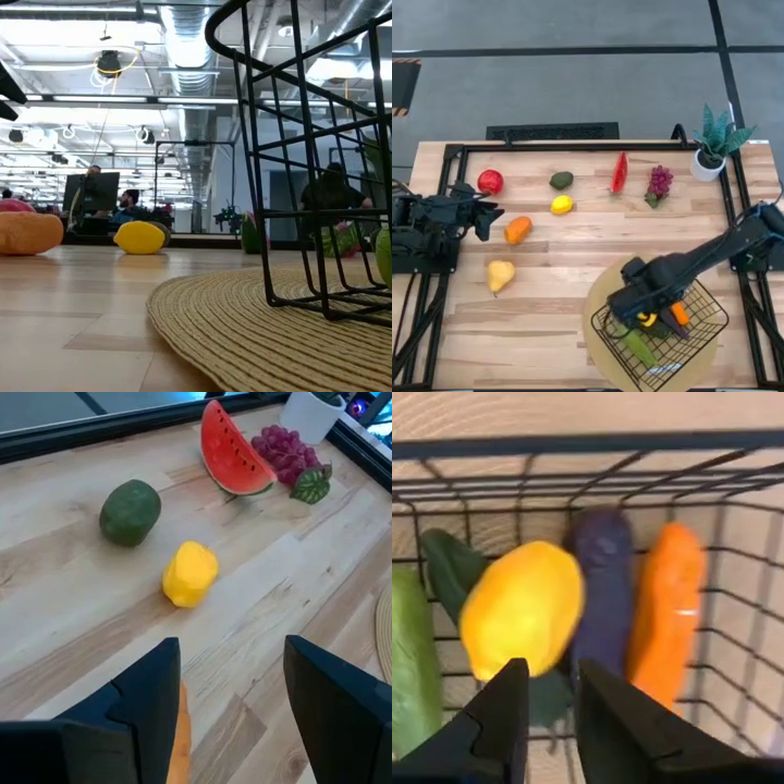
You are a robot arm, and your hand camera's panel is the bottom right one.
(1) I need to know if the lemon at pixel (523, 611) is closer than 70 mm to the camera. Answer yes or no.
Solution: no
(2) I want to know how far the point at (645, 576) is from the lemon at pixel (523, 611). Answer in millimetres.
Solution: Straight line: 82 mm.
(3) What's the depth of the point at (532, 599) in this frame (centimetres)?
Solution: Depth: 18.3 cm.
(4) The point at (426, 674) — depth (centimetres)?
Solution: Its depth is about 22.1 cm.
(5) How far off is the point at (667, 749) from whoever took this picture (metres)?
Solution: About 0.063 m from the camera.
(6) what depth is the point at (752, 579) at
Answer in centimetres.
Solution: Depth: 27.7 cm.
